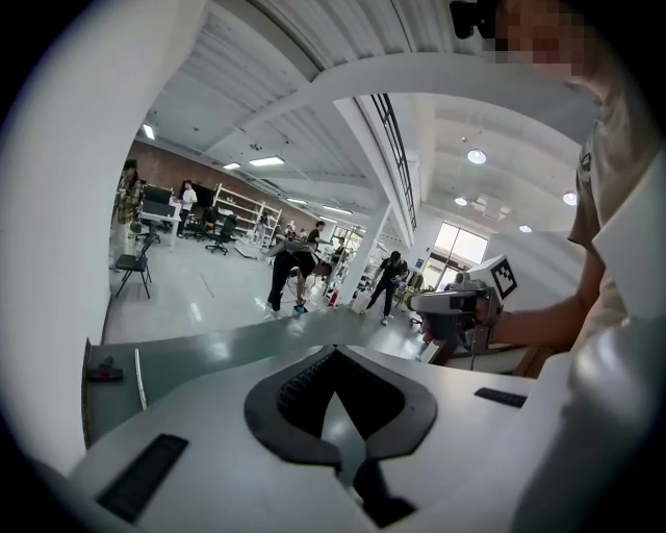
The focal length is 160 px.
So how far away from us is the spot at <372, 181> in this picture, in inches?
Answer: Maybe 96.8 inches.
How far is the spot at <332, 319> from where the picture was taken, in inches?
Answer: That's 98.4 inches.
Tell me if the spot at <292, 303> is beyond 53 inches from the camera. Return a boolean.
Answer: true
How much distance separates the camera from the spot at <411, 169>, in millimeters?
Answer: It's about 4626 millimeters away.
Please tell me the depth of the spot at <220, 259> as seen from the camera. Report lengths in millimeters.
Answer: 3603 millimeters from the camera.
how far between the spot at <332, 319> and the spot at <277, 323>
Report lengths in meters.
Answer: ~0.981 meters
